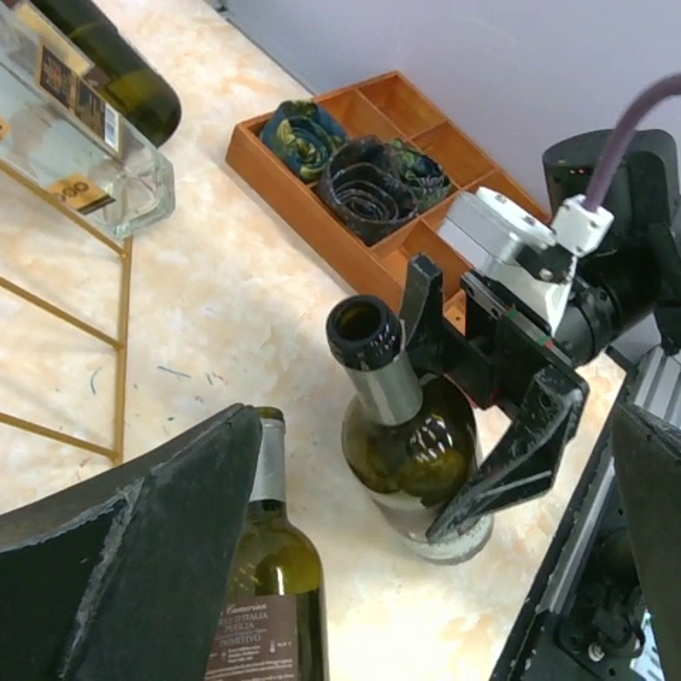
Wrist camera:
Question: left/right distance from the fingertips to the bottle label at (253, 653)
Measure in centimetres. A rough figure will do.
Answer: left: 10

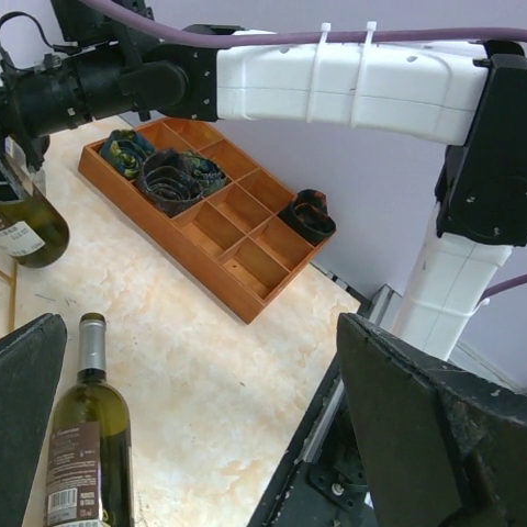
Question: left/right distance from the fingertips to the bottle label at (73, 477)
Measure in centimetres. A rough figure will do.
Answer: left: 10

